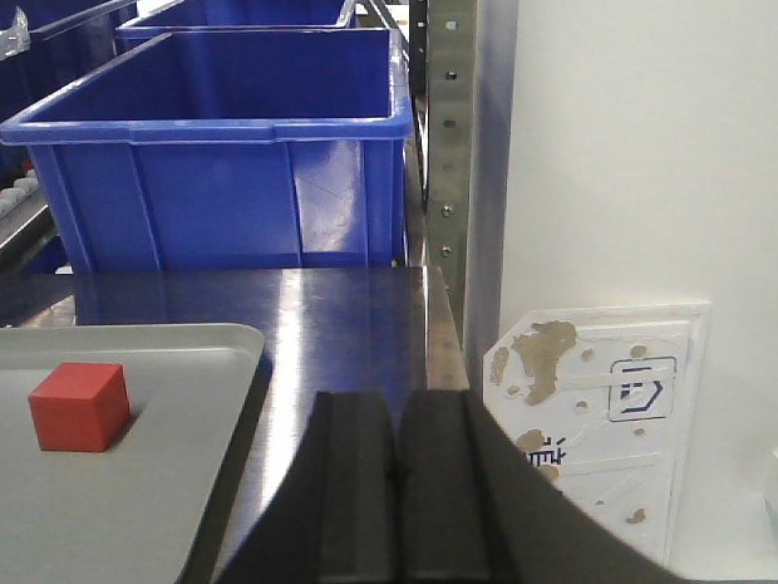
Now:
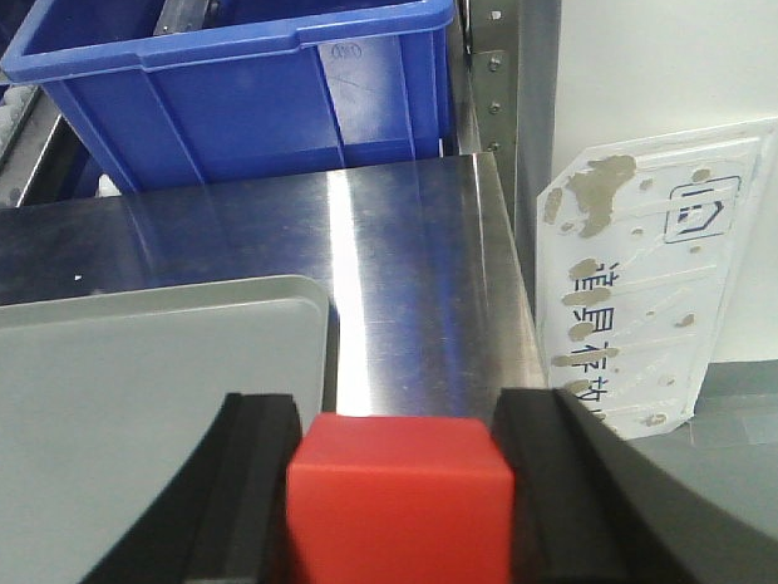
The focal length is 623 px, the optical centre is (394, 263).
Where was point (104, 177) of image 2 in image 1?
[64, 267]
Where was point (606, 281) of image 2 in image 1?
[554, 459]
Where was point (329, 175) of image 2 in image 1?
[285, 271]
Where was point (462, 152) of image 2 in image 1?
[413, 266]
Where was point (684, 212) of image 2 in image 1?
[626, 389]
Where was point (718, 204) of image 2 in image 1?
[657, 384]
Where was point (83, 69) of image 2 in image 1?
[75, 137]
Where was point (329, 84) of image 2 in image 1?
[296, 183]
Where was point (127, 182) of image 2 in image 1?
[86, 266]
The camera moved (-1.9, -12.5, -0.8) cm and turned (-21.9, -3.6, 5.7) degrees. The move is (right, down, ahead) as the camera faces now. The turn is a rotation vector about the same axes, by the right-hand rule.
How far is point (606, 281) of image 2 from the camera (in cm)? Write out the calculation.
Match in image 1: (554, 459)
Lens distortion: small
With the camera's turn undone = (554, 459) rotated by (21.9, 3.6, -5.7) degrees = (596, 198)
Shift in y = 198 − 281 = -83 px
Pixels from centre = 198 − 263 = -65 px
Depth = (focal length × move down − pixels from centre × move ahead) / shift = (623 × (-12.5) − (-65) × (-0.8)) / (-83) = (-7787.5 − 52) / (-83) = -7839.5 / (-83) = 94.5 cm
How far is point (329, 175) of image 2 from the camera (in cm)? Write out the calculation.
Match in image 1: (285, 271)
Lens distortion: small
With the camera's turn undone = (285, 271) rotated by (21.9, 3.6, -5.7) degrees = (308, 33)
Shift in y = 33 − 175 = -142 px
Pixels from centre = 33 − 263 = -230 px
Depth = (focal length × move down − pixels from centre × move ahead) / shift = (623 × (-12.5) − (-230) × (-0.8)) / (-142) = (-7787.5 − 184) / (-142) = -7971.5 / (-142) = 56.1 cm
